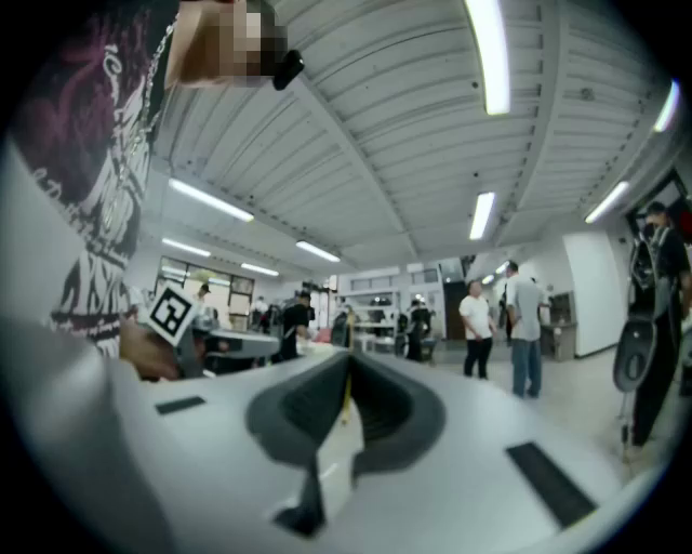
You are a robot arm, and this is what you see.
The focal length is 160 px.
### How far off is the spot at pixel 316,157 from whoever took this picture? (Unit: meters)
1.615 m

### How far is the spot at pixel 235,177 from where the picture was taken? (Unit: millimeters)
1747 mm

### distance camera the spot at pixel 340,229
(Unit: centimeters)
323.7 cm

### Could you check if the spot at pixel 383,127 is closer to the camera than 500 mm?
no

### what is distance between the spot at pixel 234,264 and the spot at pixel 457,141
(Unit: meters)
6.871 m

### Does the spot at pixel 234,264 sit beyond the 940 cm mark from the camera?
no

